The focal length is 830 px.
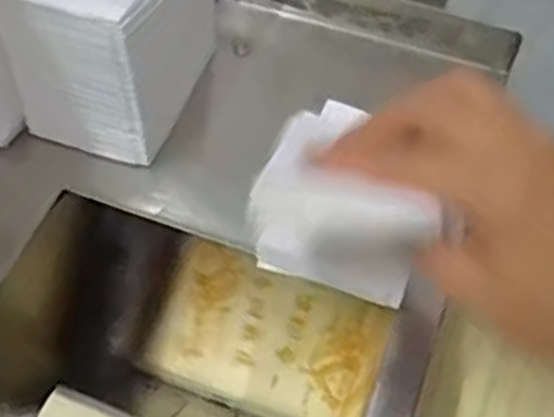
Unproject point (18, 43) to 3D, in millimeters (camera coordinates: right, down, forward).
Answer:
(-120, -76, 378)

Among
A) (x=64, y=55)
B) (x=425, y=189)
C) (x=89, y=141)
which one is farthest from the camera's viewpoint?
(x=89, y=141)

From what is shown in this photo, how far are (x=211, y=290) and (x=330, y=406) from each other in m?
0.100

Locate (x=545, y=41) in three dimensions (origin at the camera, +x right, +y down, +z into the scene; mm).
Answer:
(293, -182, 927)

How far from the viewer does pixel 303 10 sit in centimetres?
49.6

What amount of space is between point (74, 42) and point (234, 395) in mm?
247

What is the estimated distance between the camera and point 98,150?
0.418m

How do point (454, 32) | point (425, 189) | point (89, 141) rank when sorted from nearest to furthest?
1. point (425, 189)
2. point (89, 141)
3. point (454, 32)

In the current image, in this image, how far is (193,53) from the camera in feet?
1.521

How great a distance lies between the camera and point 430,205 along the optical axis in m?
0.300

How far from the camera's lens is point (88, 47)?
0.361 metres

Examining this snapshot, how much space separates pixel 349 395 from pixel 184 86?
0.208 m

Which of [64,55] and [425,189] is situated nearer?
[425,189]

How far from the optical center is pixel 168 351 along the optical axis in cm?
51.8

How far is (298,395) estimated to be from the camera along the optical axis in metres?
0.502

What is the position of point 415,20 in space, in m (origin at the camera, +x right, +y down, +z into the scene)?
(0.079, -0.107, 0.479)

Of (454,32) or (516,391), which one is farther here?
(454,32)

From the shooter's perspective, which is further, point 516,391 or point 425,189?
point 516,391

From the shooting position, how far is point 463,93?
318 mm

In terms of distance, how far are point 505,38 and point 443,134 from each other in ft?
0.611

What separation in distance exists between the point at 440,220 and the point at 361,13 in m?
0.223

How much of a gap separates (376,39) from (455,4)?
26.29 inches

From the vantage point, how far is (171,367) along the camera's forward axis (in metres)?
0.516
